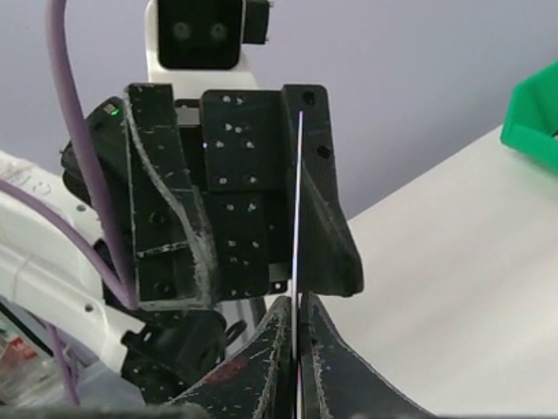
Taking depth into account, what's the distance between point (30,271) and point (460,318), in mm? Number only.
373
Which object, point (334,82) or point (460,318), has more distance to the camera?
point (334,82)
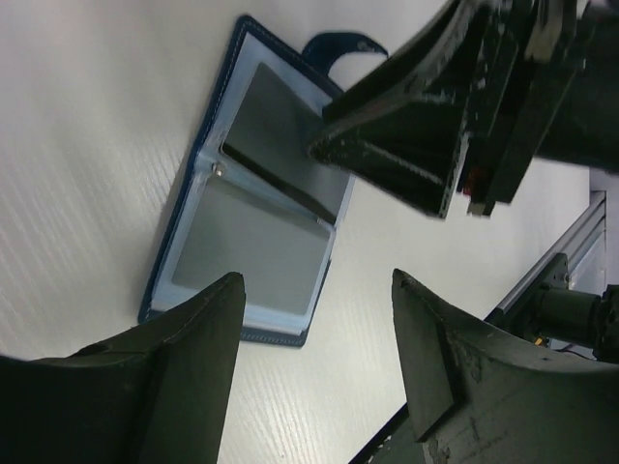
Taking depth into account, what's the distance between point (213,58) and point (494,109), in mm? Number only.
129
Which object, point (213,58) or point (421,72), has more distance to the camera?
point (213,58)
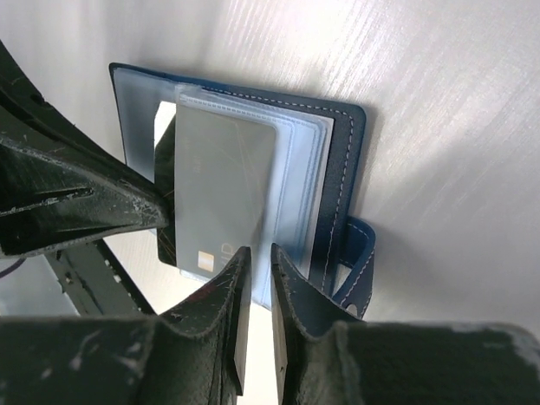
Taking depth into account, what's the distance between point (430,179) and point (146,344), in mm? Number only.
100
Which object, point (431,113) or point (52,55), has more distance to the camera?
point (52,55)
